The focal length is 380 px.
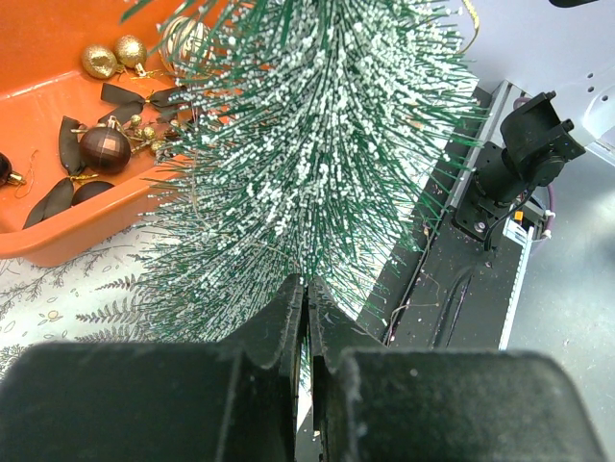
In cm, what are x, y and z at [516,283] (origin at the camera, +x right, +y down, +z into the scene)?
(27.3, 6.4, 48.9)

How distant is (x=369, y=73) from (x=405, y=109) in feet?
0.06

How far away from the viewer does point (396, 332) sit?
41.4 cm

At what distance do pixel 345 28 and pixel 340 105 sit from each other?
21 mm

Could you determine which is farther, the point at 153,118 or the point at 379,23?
the point at 153,118

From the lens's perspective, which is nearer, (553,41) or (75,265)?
(75,265)

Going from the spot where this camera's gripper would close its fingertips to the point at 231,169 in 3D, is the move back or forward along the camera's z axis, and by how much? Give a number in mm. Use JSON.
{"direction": "back", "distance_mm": 18}

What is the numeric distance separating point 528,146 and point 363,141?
1.329 ft

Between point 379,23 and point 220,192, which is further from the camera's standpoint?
point 220,192

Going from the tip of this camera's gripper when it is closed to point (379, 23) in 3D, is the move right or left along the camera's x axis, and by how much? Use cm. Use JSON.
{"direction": "right", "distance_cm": 2.2}

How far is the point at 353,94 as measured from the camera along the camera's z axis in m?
0.11

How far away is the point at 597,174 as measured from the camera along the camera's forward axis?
658 mm

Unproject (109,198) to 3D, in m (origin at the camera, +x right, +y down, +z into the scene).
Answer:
(-0.153, -0.027, 0.284)

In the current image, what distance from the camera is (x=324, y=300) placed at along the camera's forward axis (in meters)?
0.12

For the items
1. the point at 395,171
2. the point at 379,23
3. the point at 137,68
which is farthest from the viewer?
the point at 137,68

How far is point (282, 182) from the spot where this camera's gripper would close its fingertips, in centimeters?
4.4

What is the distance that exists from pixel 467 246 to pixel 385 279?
0.437 ft

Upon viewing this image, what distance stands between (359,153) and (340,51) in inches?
1.25

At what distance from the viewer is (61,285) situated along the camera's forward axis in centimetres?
34.5

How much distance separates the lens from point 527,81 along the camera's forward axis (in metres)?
0.72

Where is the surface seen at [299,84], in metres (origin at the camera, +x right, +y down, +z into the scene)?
(-0.003, -0.045, 0.113)

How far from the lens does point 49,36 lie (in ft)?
1.35

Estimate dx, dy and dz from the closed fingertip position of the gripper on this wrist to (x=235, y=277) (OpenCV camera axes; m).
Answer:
(-0.028, -0.001, 0.006)

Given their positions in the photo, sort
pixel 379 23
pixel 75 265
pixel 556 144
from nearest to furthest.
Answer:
pixel 379 23
pixel 75 265
pixel 556 144

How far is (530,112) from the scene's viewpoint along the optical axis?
0.45 meters

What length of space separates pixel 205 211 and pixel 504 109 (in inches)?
27.83

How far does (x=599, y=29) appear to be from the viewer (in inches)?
24.11
